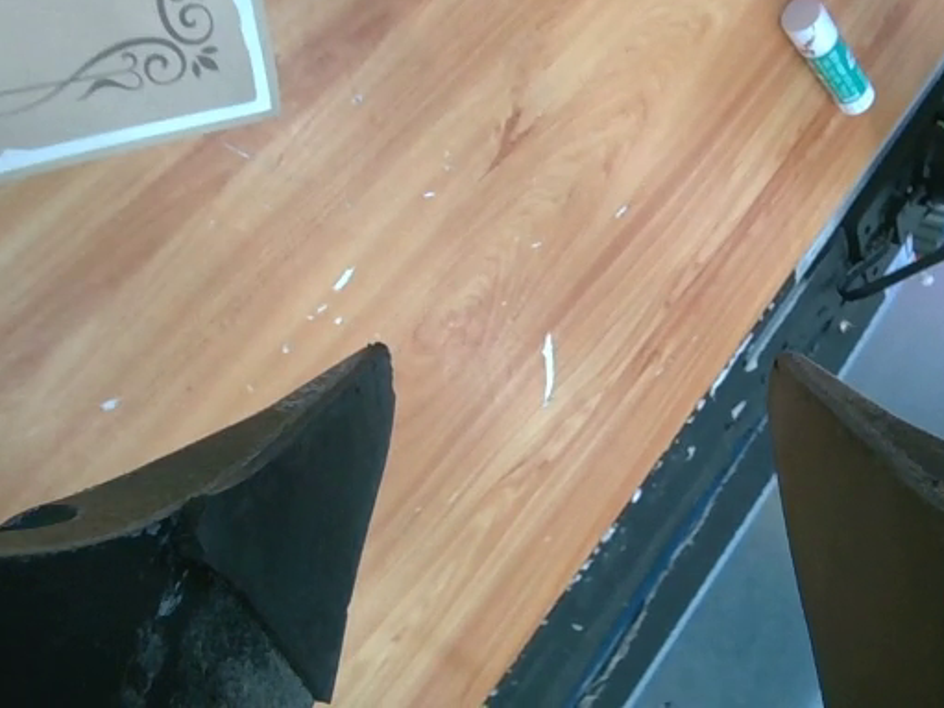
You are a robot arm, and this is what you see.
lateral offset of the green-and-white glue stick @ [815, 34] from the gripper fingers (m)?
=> About 0.105 m right.
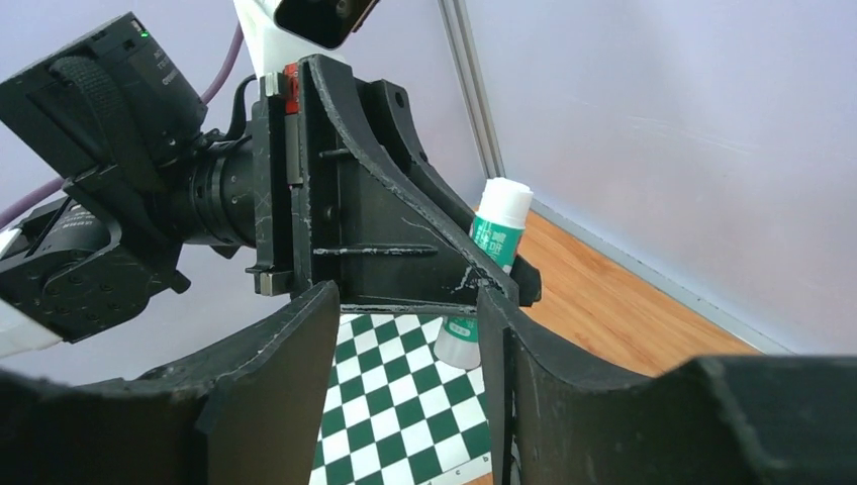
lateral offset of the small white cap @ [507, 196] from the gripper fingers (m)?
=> About 0.036 m right.
